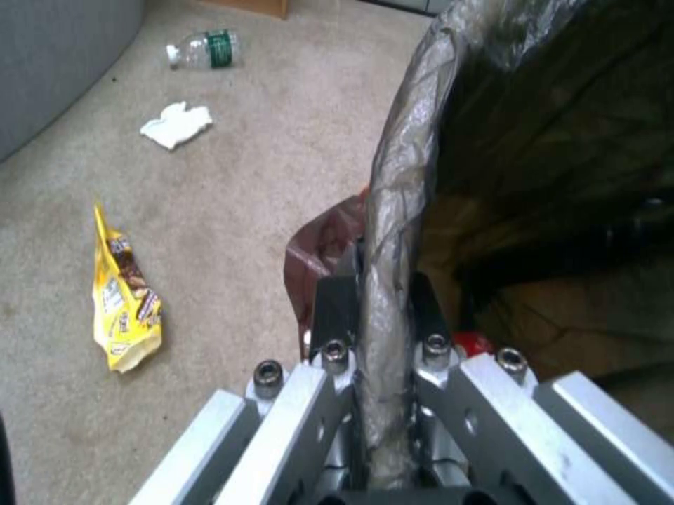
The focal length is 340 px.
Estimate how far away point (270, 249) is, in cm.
55.4
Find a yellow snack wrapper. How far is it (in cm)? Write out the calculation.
Location: (127, 307)
Edge pixels: (93, 287), (149, 287)
Apparent size = 149 − 93 = 56 px
Physical size ≈ 7.2 cm
Depth = focal length × physical size / apparent size = 340 × 7.2 / 56 = 43.7 cm
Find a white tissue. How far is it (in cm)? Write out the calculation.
Location: (176, 125)
Edge pixels: (153, 139), (203, 106)
Apparent size = √((203 − 153)² + (139 − 106)²) = 60 px
Physical size ≈ 11.9 cm
Depth = focal length × physical size / apparent size = 340 × 11.9 / 60 = 67.4 cm
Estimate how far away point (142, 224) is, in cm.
54.0
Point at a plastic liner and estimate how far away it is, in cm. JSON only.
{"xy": [532, 107], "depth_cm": 14.5}
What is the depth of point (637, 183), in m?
0.17
